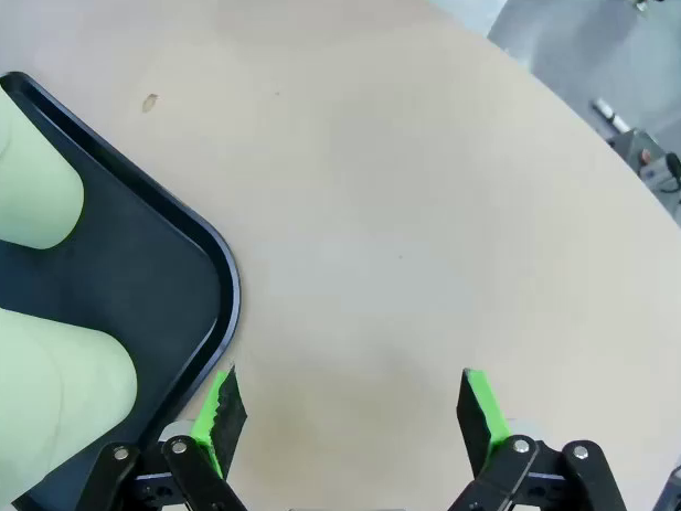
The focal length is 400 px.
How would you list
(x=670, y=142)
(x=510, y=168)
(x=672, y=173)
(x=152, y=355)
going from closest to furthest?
(x=152, y=355) < (x=510, y=168) < (x=672, y=173) < (x=670, y=142)

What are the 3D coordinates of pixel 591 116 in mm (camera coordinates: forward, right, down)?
(1361, 1031, -585)

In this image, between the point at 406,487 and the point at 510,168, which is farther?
the point at 510,168

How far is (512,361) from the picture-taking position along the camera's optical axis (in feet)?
0.847

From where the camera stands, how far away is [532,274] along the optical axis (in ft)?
0.892

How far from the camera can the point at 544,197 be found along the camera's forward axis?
0.937ft

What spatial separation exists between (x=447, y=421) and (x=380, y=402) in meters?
0.049

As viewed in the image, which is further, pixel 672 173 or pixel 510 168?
pixel 672 173

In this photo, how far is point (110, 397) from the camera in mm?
183

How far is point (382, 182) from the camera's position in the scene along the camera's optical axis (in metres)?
0.271

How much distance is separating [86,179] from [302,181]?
0.158 m

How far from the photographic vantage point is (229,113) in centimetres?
26.8

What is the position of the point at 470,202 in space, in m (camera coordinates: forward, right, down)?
(0.276, 0.093, -0.039)

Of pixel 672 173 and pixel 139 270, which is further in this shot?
pixel 672 173

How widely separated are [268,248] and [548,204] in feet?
0.703

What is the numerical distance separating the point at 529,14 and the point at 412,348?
5.992ft

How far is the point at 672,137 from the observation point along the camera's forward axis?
1427 mm

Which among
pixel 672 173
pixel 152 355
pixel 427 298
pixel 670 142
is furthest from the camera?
pixel 670 142

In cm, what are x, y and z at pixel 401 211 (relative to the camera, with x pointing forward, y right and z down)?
(26.9, 4.1, -3.0)

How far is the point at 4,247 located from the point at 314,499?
0.944 feet

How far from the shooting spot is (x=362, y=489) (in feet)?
0.757

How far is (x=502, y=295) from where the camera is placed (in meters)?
0.266

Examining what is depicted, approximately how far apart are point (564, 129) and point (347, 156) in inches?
7.83
